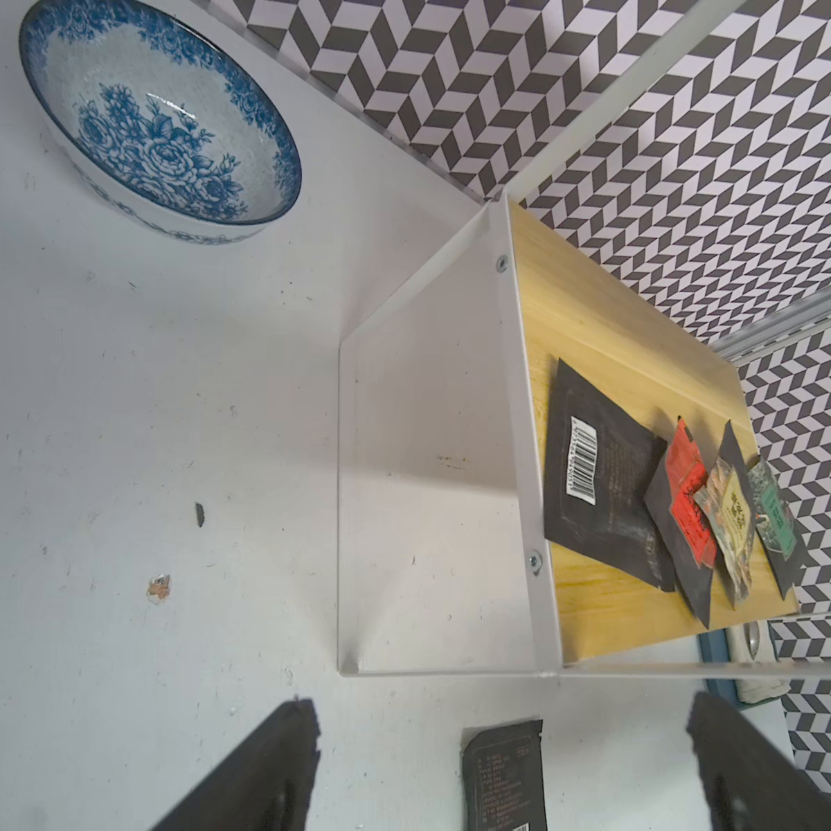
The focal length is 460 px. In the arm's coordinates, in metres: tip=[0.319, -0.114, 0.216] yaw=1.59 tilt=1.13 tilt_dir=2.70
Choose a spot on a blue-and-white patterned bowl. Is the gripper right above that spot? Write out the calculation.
Blue-and-white patterned bowl: at (169, 128)
Spot straight below the gripper: (198, 698)
Gap right in the image ~ -0.092 m
Gap up in the image ~ 0.274 m
Image right, in the arm's axes = (cos(yaw), sin(yaw)) = (cos(1.59), sin(1.59)) = (-0.019, 1.000)
Image up, in the arm's axes = (-sin(yaw), cos(yaw)) = (-1.000, -0.019)
Move = gap right * image right + gap up * image up = -0.092 * (-0.019, 1.000) + 0.274 * (-1.000, -0.019) = (-0.272, -0.097) m
Target = tip + move = (0.319, -0.114) + (-0.272, -0.097) = (0.047, -0.211) m
Distance to move = sqrt((-0.272)**2 + (-0.097)**2) = 0.289 m
Lined up (within 0.02 m)? 0.289 >= 0.02, so no
